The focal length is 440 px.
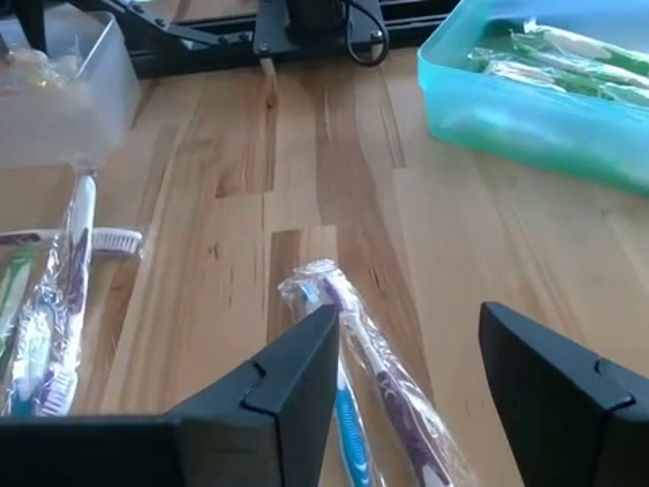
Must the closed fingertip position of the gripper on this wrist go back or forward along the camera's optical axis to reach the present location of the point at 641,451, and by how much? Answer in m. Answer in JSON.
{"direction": "back", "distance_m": 0.059}

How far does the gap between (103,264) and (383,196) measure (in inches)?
7.64

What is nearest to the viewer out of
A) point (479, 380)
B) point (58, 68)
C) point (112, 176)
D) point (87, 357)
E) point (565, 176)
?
point (479, 380)

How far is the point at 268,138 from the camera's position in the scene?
1.216ft

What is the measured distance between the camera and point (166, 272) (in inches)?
11.71

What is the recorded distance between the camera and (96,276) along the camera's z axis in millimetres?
304

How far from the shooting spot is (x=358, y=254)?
282 millimetres

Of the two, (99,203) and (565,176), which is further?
(99,203)

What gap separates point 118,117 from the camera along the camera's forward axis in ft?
1.277

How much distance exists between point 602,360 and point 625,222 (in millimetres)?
249

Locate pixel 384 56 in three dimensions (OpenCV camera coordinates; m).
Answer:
(0.058, -0.178, 0.414)

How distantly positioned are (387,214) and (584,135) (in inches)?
5.43

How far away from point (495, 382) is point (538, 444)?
19mm

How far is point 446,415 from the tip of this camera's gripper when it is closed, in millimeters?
130

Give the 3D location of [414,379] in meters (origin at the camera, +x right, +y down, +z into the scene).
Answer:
(0.047, 0.071, 0.226)

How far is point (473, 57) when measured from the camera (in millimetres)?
376

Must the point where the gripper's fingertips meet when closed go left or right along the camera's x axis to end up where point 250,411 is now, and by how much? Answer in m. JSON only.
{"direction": "left", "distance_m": 0.033}

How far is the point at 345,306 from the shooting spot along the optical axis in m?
0.242

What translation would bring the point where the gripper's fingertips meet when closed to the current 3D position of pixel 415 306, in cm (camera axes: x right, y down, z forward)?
(3.0, 1.8, 14.6)

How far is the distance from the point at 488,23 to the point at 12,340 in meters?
0.438

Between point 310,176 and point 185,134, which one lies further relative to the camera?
point 185,134

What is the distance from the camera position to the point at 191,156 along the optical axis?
1.214 feet

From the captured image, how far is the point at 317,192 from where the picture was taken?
0.323m

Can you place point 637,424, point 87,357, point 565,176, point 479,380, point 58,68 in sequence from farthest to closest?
point 58,68 > point 565,176 > point 87,357 > point 479,380 > point 637,424

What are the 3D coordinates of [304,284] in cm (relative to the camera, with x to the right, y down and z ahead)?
(-1.0, 2.4, 25.7)

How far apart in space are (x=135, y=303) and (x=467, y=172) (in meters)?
0.240

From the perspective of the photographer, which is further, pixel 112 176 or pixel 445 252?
pixel 112 176
